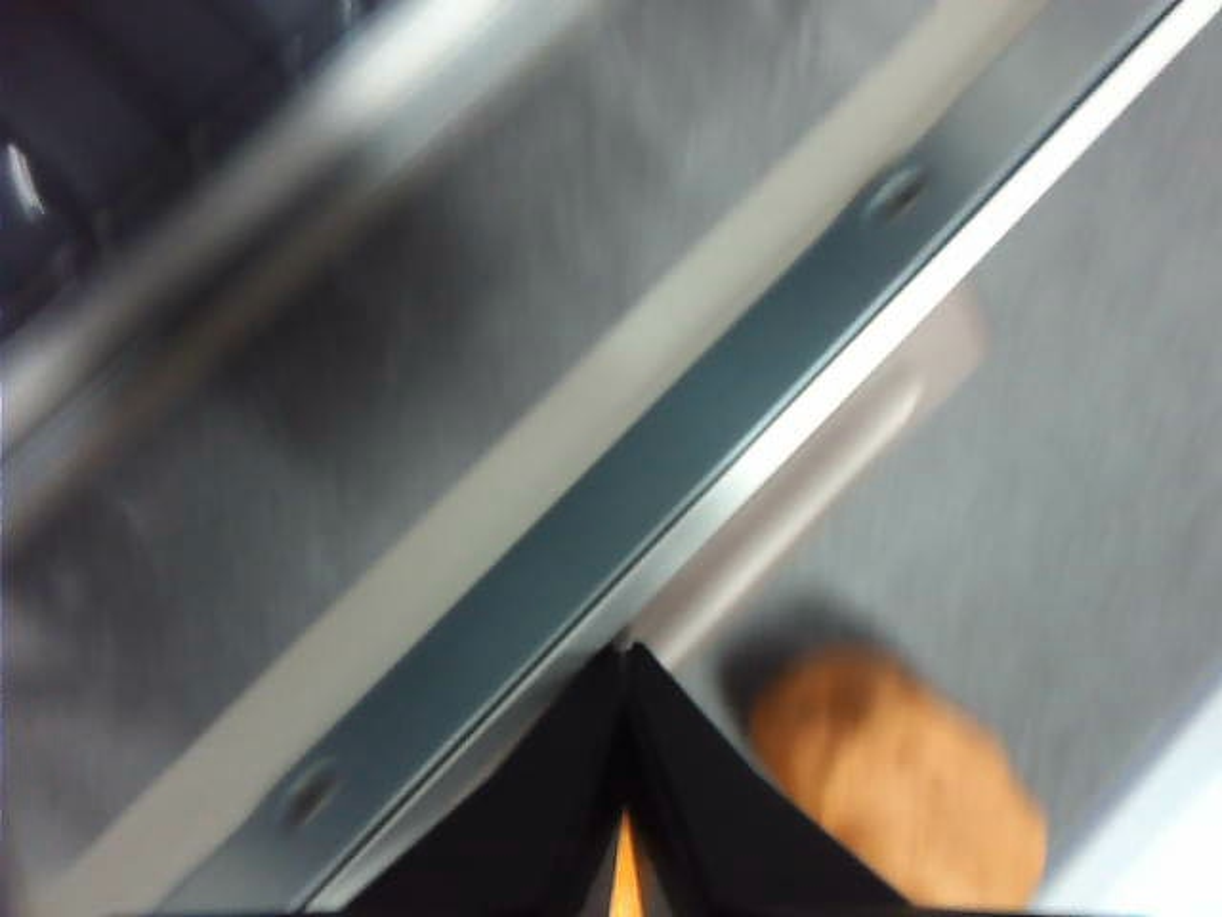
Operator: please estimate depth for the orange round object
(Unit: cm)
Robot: 23.2 centimetres
